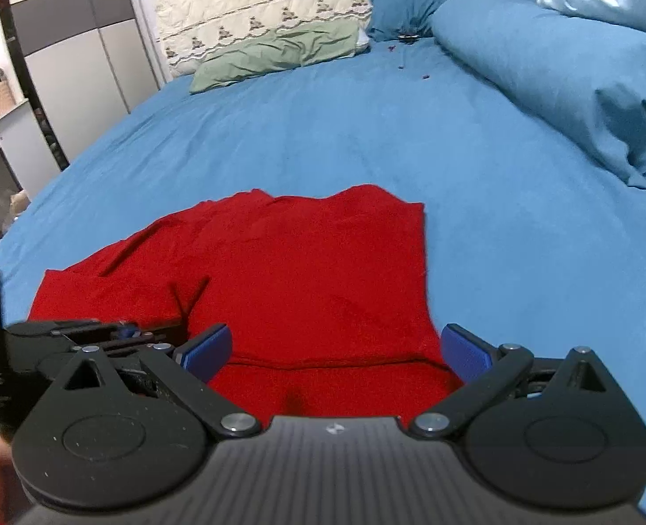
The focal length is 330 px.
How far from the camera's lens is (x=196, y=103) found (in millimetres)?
889

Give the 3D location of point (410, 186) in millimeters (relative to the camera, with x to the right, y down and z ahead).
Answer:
(90, -78, 325)

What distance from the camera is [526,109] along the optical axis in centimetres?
38.9

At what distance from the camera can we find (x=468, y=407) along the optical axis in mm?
62

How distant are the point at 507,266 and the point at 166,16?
179.9 centimetres

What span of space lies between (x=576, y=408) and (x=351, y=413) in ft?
0.472

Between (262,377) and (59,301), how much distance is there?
30.8 centimetres

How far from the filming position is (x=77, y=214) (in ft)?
1.645

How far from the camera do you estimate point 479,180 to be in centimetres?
30.5

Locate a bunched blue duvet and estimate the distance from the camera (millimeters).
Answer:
[572,73], 257 millimeters

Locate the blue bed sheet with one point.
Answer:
(506, 241)

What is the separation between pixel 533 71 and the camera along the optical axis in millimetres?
337

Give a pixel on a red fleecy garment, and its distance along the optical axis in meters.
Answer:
(294, 281), 0.259 meters

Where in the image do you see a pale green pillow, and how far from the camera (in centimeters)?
(281, 55), 95.1 centimeters

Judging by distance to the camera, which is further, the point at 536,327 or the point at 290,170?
the point at 290,170

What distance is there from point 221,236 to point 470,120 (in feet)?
1.208

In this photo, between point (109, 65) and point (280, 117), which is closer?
point (280, 117)

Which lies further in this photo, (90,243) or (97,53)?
(97,53)

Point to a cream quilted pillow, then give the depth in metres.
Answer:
(258, 11), 1.151 metres

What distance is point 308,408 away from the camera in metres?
0.186

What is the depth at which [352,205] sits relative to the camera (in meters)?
0.306

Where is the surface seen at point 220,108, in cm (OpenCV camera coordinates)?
(-26.4, -39.1, 75.2)
